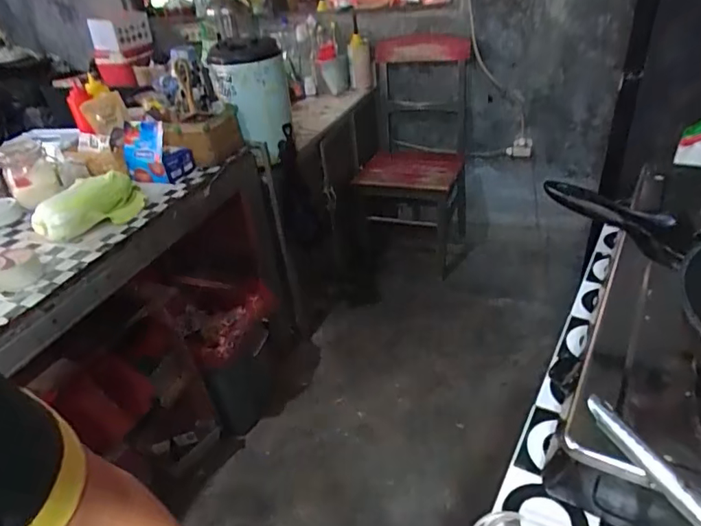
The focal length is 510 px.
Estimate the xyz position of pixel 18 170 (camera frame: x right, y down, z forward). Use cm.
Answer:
(-84.9, -23.6, 130.6)

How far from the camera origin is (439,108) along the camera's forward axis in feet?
8.196

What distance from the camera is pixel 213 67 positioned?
1567mm

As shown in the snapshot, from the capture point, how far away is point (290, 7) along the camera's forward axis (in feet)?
8.426

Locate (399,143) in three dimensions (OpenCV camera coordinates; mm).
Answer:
(265, -651, 2780)

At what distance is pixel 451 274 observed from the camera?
8.124 ft

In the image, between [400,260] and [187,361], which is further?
[400,260]

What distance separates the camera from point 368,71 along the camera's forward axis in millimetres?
2530

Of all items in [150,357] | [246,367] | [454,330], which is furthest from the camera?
[454,330]

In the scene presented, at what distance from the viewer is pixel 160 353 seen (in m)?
1.422

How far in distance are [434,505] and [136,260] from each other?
1050mm

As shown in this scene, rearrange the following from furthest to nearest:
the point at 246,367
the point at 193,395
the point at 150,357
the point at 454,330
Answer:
the point at 454,330 → the point at 246,367 → the point at 193,395 → the point at 150,357

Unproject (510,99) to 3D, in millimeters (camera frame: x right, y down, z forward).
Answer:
(735, -749, 2348)

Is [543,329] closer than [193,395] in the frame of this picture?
No

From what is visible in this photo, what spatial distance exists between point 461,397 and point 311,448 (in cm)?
54.8

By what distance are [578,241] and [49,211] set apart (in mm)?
2005

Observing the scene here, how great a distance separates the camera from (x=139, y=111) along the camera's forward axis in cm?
159.1

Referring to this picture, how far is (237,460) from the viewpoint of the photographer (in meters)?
1.683

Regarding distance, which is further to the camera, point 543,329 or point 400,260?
point 400,260

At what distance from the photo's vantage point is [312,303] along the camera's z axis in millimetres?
2131

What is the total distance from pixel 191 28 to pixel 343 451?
1947mm

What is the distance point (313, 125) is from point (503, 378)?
122.2cm

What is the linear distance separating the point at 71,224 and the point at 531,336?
1643 millimetres
